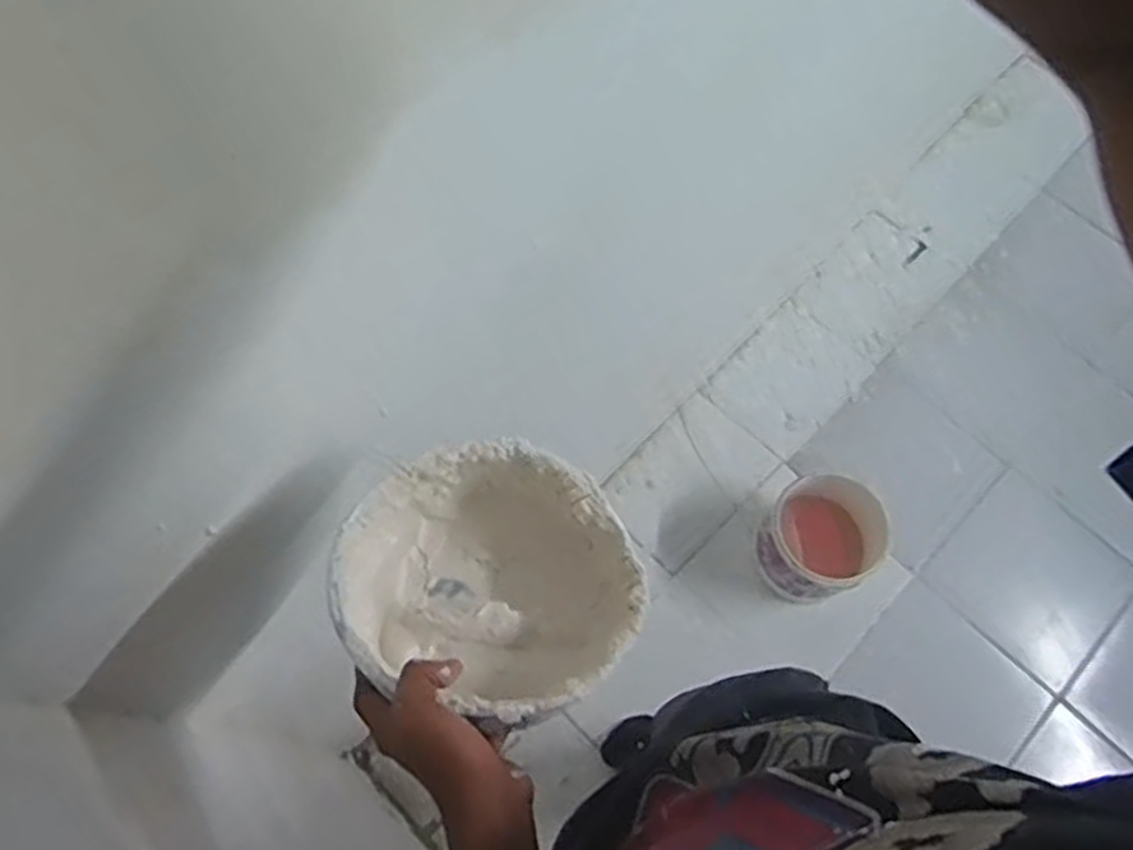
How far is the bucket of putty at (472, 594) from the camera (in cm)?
56.2
